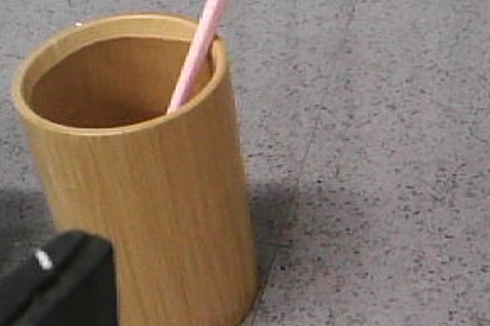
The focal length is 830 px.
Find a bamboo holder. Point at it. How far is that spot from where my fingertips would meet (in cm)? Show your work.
Where the fingertips would meet: at (357, 284), depth ≈ 11.7 cm
Bamboo holder: at (144, 178), depth ≈ 30.6 cm
Ahead = object depth - fingertip depth = 30.6 - 11.7 = 18.9 cm
Right of the fingertips ≈ -7.3 cm
Down from the fingertips ≈ 1.3 cm
Total distance = sqrt(ahead^2 + right^2 + down^2) = sqrt(18.9^2 + (-7.3)^2 + 1.3^2) = 20.3 cm
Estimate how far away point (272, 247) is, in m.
0.417
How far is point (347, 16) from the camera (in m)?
0.590
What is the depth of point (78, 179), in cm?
30.6
